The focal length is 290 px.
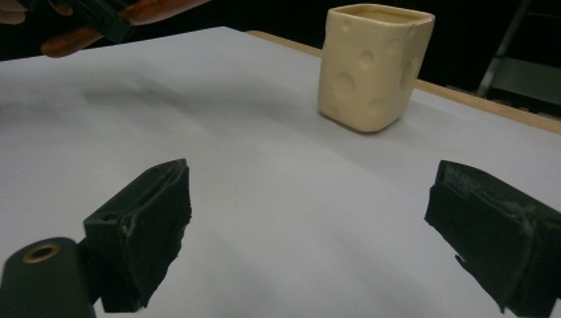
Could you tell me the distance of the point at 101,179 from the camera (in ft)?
0.770

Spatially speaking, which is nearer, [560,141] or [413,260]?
[413,260]

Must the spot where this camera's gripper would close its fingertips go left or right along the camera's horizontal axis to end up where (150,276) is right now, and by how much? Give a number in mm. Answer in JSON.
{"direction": "left", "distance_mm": 40}

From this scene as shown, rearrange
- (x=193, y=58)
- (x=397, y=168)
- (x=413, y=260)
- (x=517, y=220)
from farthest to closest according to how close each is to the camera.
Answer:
(x=193, y=58) > (x=397, y=168) > (x=413, y=260) > (x=517, y=220)

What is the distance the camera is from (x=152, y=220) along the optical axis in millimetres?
70

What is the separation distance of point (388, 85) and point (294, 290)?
19.8cm

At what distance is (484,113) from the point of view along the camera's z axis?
35.9cm

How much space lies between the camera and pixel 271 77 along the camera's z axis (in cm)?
42.4

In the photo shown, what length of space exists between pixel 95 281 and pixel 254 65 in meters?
0.435

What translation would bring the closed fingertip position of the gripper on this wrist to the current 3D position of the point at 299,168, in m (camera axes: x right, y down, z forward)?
(0.009, 0.003, 0.142)

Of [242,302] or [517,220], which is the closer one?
[517,220]

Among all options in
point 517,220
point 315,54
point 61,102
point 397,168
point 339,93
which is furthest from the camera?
point 315,54

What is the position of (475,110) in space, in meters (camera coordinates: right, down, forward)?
(0.248, -0.061, 0.362)

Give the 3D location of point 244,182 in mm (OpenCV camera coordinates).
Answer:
(-30, 19, 238)

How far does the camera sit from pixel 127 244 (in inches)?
2.38

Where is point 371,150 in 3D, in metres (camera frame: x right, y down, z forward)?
(0.090, -0.008, 0.283)

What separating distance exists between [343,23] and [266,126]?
0.409 ft

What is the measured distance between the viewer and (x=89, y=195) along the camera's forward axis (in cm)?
22.0

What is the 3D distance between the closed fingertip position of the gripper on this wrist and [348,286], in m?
0.094

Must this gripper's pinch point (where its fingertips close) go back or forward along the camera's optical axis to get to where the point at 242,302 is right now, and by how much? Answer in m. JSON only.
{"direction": "forward", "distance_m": 0.046}

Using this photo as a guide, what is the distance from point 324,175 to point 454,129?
0.181 metres

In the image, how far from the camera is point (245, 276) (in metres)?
0.171

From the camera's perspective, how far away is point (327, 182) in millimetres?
242

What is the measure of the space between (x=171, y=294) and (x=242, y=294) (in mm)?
40

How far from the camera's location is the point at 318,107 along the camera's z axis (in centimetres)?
35.2

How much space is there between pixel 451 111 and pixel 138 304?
0.392 meters

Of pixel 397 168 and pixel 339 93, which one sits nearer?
pixel 397 168
